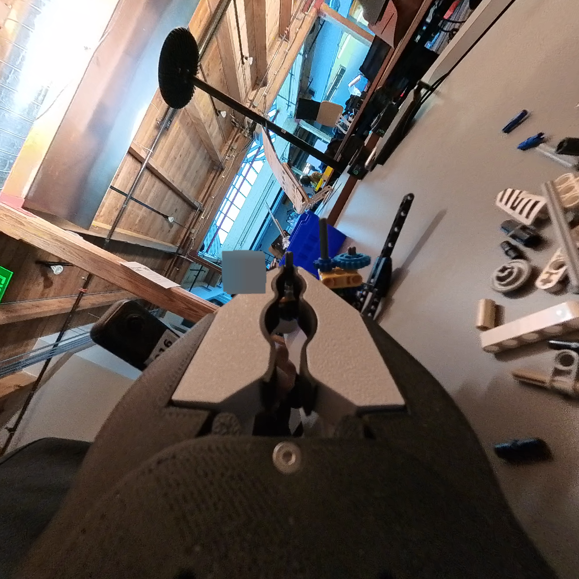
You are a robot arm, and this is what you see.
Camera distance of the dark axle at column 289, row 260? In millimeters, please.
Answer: 139 millimeters
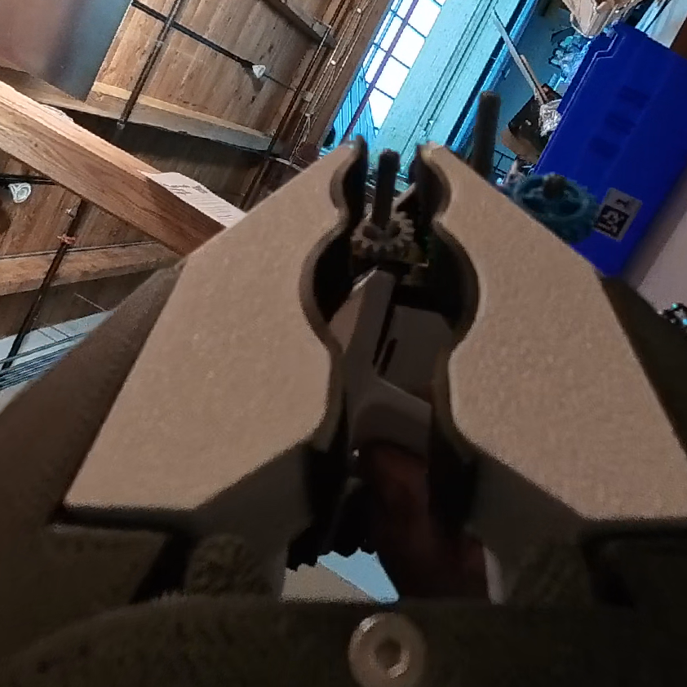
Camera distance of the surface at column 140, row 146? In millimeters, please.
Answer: 4651 millimeters
